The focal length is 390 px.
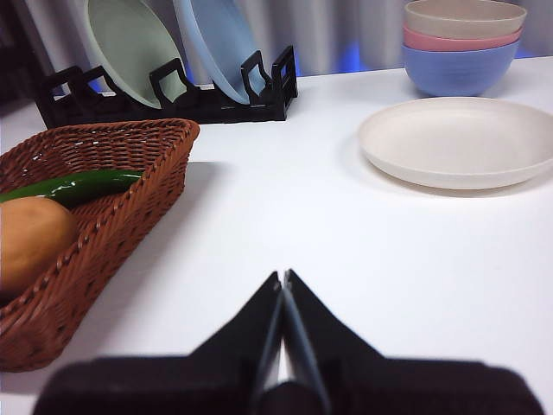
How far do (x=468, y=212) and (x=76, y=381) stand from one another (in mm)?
338

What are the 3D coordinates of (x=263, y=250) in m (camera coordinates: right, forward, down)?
(-0.016, 0.326, 0.037)

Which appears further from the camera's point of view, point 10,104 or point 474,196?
point 10,104

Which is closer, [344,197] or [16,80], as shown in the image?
[344,197]

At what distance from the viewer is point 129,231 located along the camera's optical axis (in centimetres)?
31.9

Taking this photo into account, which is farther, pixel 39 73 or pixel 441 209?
pixel 39 73

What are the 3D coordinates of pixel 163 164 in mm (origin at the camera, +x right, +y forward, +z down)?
(-103, 335, -36)

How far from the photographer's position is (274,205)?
1.261 feet

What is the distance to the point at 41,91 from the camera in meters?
0.63

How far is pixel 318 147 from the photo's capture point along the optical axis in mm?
487

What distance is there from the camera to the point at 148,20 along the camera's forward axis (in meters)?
0.67

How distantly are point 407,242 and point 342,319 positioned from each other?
94 millimetres

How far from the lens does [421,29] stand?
0.50 metres

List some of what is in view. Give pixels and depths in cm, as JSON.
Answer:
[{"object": "basket", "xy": [164, 177], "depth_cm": 34.4}, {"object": "dark green cucumber", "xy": [73, 185], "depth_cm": 37.9}, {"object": "potato", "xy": [30, 243], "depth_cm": 26.3}]

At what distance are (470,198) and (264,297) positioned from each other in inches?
11.86

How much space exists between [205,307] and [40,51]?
32.33 inches

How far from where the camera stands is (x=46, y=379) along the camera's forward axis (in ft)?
0.80

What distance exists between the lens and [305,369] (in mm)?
85
